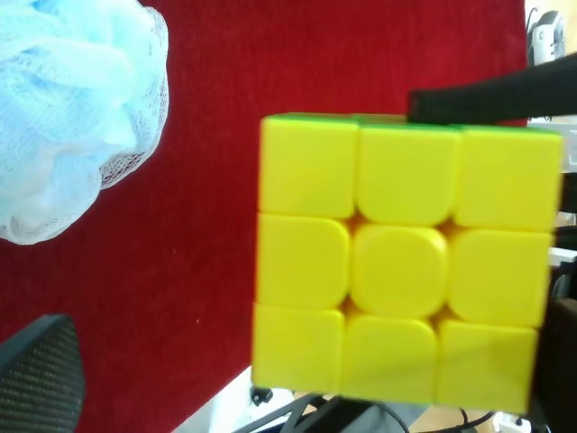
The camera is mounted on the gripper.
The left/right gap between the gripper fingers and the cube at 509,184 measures 4.0 centimetres to the right.
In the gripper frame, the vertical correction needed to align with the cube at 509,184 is 3.6 centimetres up.
